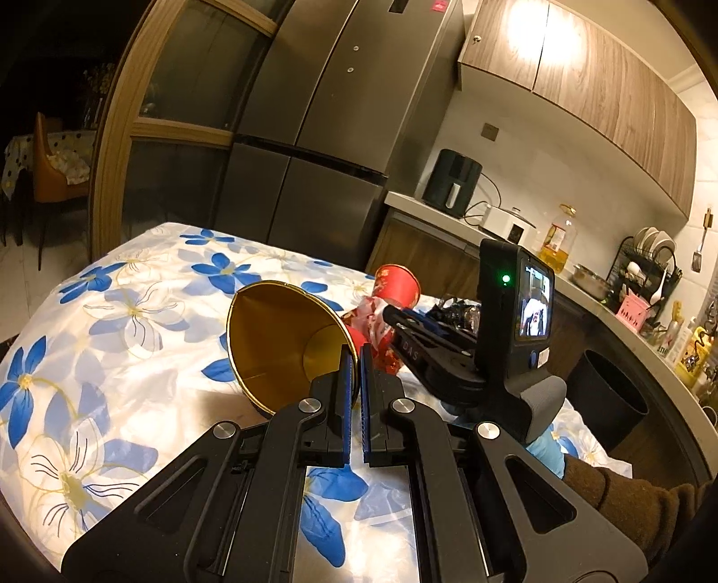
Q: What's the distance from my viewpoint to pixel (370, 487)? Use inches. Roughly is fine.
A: 6 inches
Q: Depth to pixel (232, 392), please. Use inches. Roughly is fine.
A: 7 inches
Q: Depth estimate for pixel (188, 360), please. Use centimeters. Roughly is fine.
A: 18 centimeters
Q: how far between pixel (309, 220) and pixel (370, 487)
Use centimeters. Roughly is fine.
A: 89 centimeters
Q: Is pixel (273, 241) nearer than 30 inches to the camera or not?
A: no
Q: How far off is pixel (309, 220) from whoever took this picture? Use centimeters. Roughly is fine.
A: 94 centimeters
